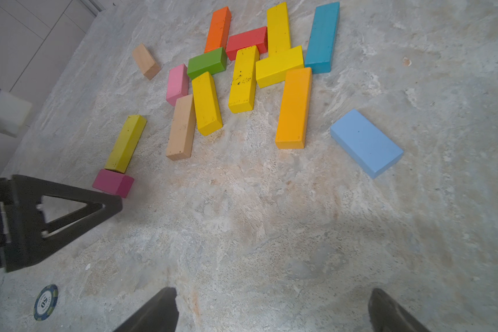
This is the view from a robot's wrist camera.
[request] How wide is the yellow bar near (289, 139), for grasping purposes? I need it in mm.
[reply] 31 mm.
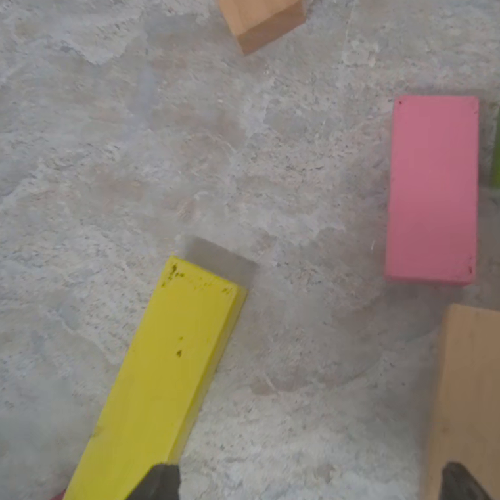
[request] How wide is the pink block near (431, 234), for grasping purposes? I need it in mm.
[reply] 30 mm.
